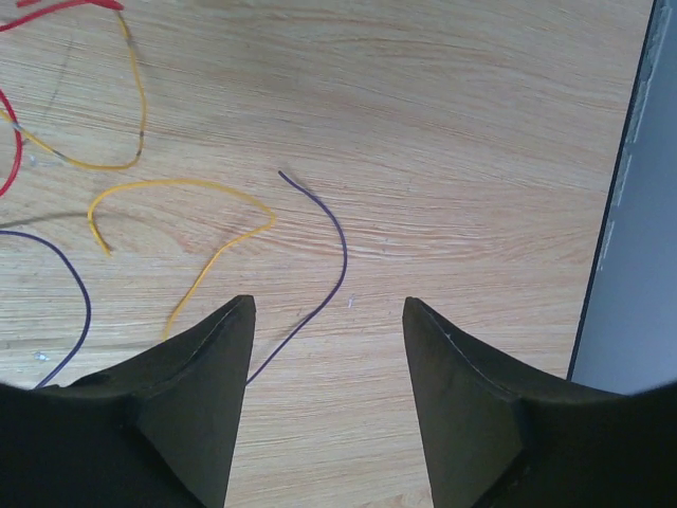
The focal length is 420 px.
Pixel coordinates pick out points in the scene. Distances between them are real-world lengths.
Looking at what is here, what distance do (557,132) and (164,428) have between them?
0.336m

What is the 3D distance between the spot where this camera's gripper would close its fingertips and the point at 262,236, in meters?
0.106

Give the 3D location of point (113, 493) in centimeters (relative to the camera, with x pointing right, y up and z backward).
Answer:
(-3.3, -3.5, -6.0)

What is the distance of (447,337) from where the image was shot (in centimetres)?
10.3

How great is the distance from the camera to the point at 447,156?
0.280 m

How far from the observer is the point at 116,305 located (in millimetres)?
220

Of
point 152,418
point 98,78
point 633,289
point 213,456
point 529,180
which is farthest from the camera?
point 633,289

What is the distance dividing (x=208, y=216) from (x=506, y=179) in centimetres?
21.2

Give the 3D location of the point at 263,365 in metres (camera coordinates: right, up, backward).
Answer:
(-0.049, -0.069, -0.261)

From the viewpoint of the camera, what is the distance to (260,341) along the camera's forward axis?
0.257 metres

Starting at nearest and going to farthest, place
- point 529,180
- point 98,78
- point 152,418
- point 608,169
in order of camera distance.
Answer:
point 152,418 < point 98,78 < point 529,180 < point 608,169

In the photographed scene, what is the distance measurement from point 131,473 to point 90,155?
183 mm

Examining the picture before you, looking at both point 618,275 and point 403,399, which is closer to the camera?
point 403,399

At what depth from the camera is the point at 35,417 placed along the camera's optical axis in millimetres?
44

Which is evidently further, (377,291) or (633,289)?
(633,289)

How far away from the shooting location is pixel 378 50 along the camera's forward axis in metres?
0.244

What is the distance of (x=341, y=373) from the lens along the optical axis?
286 millimetres

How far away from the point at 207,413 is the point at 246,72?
0.604 ft

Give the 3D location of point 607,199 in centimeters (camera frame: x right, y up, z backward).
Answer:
(23.9, 5.1, -36.9)

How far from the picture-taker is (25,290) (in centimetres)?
20.2

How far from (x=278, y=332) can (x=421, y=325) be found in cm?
15.6

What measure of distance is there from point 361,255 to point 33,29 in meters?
0.200

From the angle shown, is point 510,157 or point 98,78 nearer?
point 98,78

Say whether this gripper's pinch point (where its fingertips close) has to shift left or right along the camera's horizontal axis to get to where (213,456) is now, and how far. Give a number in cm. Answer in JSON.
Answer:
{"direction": "left", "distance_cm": 2.5}

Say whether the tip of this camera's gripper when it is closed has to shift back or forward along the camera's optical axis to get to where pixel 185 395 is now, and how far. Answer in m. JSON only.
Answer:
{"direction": "back", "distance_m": 0.069}

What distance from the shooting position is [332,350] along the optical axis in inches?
11.00

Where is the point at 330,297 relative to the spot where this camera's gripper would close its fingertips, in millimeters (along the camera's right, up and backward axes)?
(-1, -9, -119)
